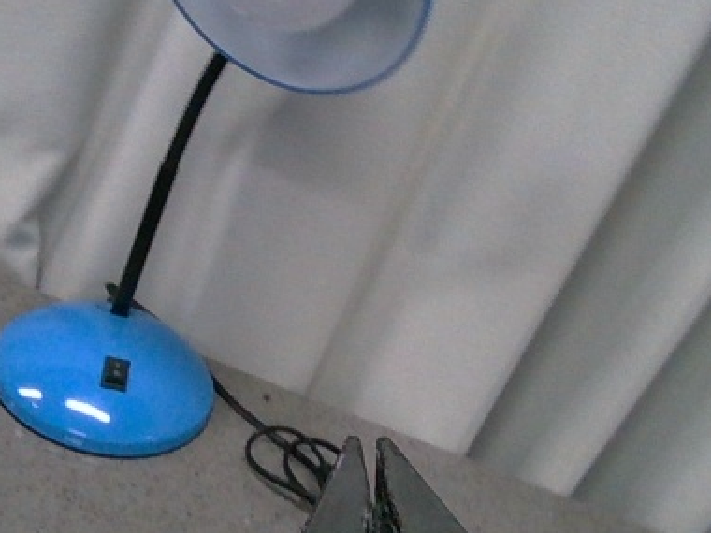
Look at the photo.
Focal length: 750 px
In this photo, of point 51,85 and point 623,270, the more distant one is point 623,270.
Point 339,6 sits 271 millimetres from the camera.
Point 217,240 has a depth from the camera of 504 millimetres.
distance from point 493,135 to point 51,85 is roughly 285 millimetres
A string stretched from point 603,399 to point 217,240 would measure 303 millimetres.
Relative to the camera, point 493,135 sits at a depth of 495 millimetres.
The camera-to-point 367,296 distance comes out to 549 millimetres.
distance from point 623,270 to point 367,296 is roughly 180 millimetres
